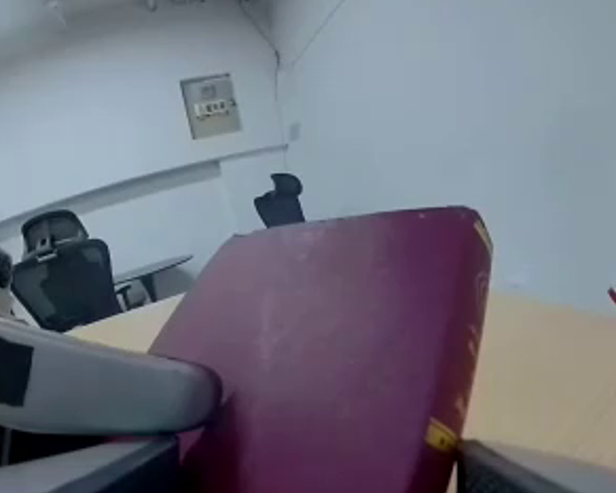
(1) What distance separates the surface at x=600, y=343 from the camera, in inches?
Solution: 9.1 in
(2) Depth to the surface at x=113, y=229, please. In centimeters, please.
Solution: 248.9 cm
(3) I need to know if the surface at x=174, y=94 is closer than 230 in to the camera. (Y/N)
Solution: Y
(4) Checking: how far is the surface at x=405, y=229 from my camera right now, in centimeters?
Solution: 10.2 cm
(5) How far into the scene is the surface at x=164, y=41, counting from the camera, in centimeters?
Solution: 245.7 cm
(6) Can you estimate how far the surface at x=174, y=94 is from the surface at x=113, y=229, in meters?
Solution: 1.266 m
